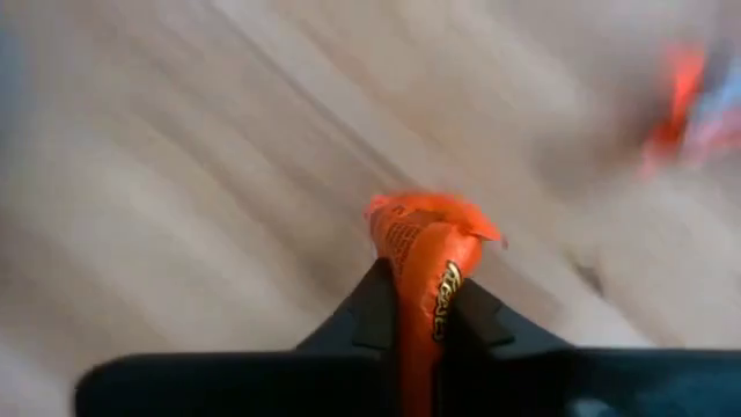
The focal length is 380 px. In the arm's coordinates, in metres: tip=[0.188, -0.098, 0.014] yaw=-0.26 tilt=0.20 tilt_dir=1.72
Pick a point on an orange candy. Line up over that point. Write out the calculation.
Orange candy: pixel (424, 264)
Where the gripper would land: (413, 273)
Error right in the image ≈ 0.003 m
Error up in the image ≈ 0.010 m
Image right, in the arm's axes = (cos(yaw), sin(yaw)) = (cos(-0.26), sin(-0.26)) = (0.966, -0.257)
Image up, in the arm's axes = (-sin(yaw), cos(yaw)) = (0.257, 0.966)
Move = error right * image right + error up * image up = 0.003 * (0.966, -0.257) + 0.010 * (0.257, 0.966) = (0.005, 0.009) m
Target = tip + move = (0.188, -0.098) + (0.005, 0.009) = (0.193, -0.089) m
Distance to move = sqrt(0.005^2 + 0.009^2) = 0.010 m
Lined up before the move (within 0.02 m)? 0.010 < 0.02, so yes
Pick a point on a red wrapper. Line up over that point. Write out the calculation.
Red wrapper: pixel (677, 88)
Where the gripper would land: (413, 273)
Error right in the image ≈ 0.090 m
Error up in the image ≈ 0.056 m
Image right, in the arm's axes = (cos(yaw), sin(yaw)) = (cos(-0.26), sin(-0.26)) = (0.966, -0.257)
Image up, in the arm's axes = (-sin(yaw), cos(yaw)) = (0.257, 0.966)
Move = error right * image right + error up * image up = 0.090 * (0.966, -0.257) + 0.056 * (0.257, 0.966) = (0.101, 0.031) m
Target = tip + move = (0.188, -0.098) + (0.101, 0.031) = (0.289, -0.067) m
Distance to move = sqrt(0.101^2 + 0.031^2) = 0.106 m
Lined up before the move (within 0.02 m)? 0.106 >= 0.02, so no
